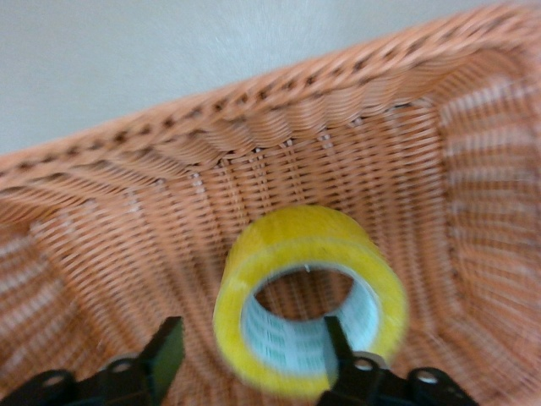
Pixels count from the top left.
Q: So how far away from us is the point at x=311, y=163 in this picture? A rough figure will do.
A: 0.21 meters, roughly.
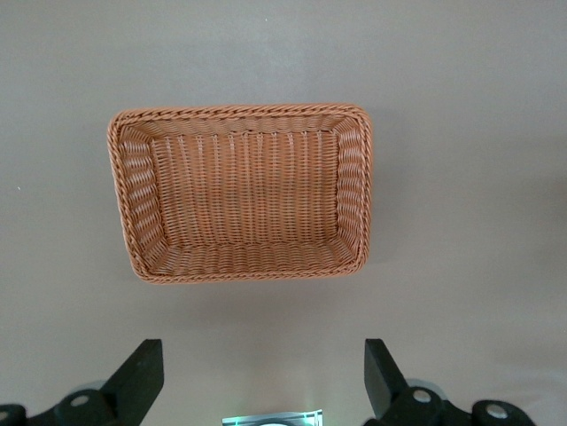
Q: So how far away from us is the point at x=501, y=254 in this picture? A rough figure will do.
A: 0.58 meters, roughly.
